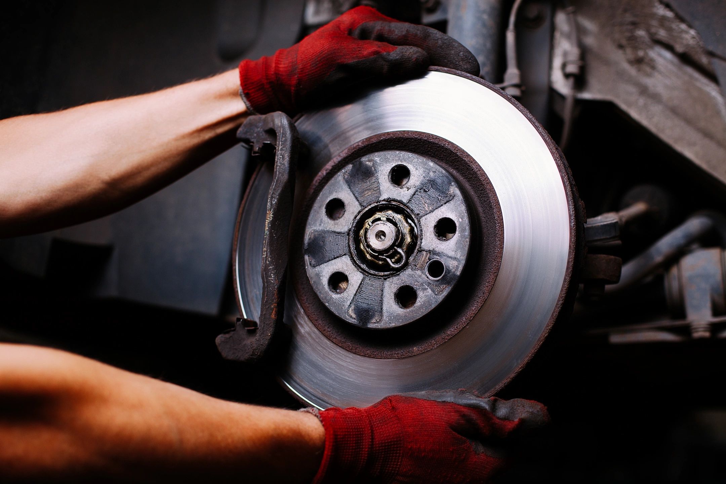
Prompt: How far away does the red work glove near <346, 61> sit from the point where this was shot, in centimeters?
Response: 66.8

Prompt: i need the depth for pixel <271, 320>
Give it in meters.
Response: 0.635

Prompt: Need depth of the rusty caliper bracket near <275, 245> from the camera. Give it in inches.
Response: 25.3

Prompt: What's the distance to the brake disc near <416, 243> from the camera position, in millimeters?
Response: 630

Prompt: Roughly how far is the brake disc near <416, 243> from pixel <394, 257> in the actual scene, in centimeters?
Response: 2.3

